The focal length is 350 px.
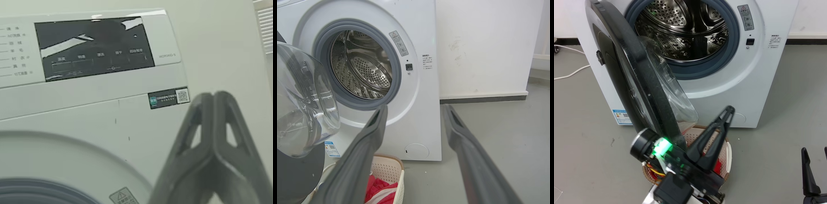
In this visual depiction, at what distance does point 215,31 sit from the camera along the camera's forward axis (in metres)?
1.16

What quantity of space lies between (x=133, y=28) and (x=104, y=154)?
0.19m

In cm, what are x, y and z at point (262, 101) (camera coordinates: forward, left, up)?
(125.2, -46.8, 0.1)

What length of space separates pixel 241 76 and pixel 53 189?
3.000ft

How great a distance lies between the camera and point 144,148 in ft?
1.68

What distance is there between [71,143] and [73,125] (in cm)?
2.7

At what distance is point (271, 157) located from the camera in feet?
4.00

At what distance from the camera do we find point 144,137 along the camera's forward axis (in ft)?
1.68

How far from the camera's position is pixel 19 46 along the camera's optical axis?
48.5cm

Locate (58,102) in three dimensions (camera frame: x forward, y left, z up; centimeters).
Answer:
(48.5, 9.9, -0.1)

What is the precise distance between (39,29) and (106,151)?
18.6 centimetres

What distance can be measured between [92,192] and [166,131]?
129 mm

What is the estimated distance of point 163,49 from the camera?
1.746 feet

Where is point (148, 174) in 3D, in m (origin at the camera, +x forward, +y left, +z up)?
(0.510, -0.018, -0.103)

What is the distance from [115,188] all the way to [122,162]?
37mm

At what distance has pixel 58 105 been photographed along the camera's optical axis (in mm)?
485

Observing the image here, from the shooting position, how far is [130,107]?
20.01 inches

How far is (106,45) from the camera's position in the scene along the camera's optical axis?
51.3 centimetres
